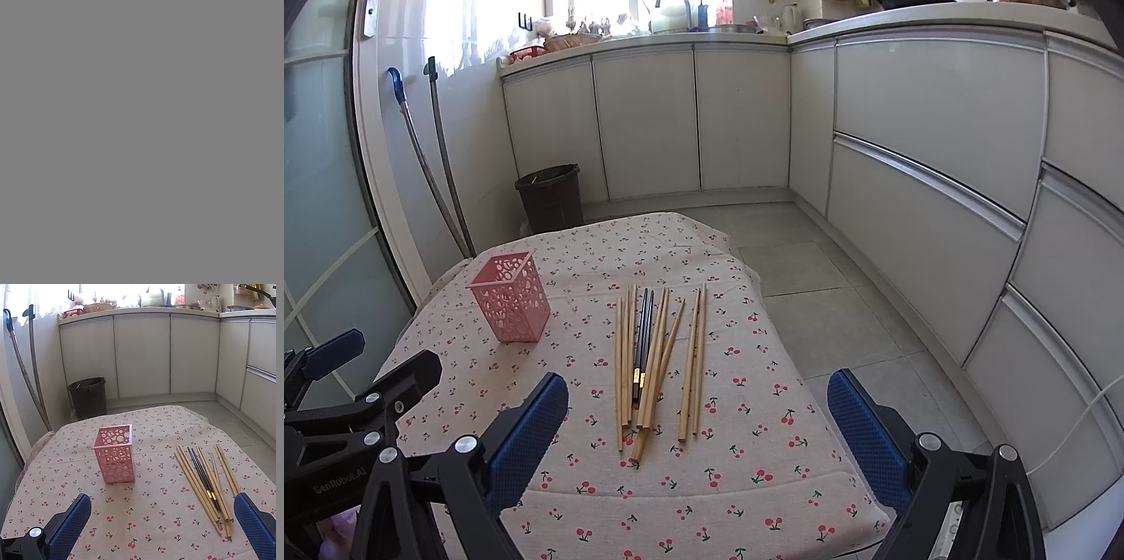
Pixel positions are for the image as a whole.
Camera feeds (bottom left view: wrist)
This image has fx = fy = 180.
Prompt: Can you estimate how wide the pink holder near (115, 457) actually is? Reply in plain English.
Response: About 7 cm.

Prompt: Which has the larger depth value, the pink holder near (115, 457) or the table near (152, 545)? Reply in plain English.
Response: The pink holder.

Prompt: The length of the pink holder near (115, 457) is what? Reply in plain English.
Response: Roughly 12 cm at its longest.

